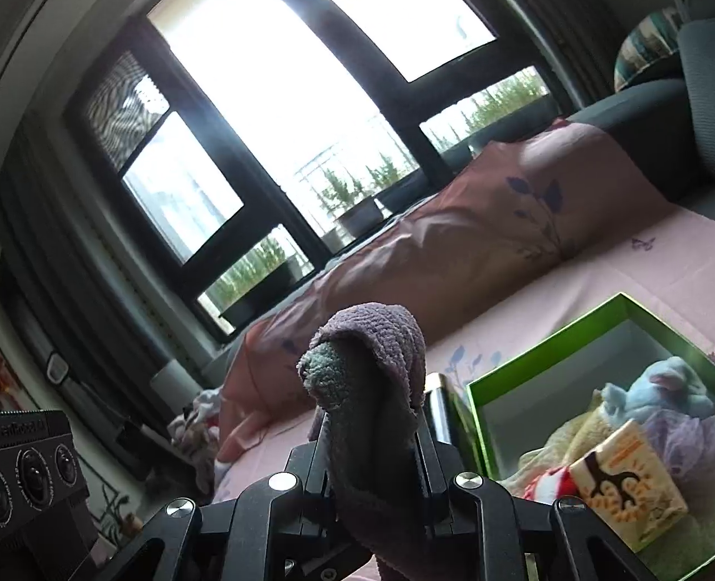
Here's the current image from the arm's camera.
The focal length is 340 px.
the spot at pixel <441, 158> depth estimate	4 feet.
the spot at pixel <588, 335> depth estimate	1 foot.
the spot at pixel <123, 497> depth estimate	6 feet.
the spot at pixel <119, 125> depth estimate	4 feet.
